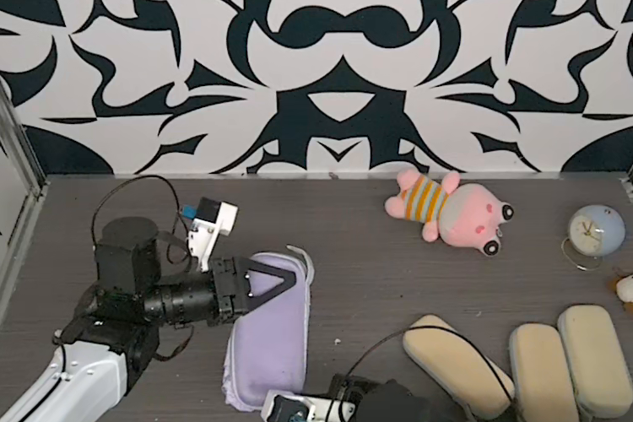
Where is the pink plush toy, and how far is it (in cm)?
(459, 213), 109.4 cm
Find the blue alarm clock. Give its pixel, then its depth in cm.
(597, 231), 105.1 cm
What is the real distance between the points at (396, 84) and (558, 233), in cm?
38.4
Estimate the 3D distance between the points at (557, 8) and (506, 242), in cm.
38.7
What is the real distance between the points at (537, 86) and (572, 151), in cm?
17.9
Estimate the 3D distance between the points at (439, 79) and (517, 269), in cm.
35.7
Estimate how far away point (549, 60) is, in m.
1.09
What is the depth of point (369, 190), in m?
1.26
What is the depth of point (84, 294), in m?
0.66
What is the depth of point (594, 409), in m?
0.90
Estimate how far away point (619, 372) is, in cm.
93.6
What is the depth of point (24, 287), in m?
1.09
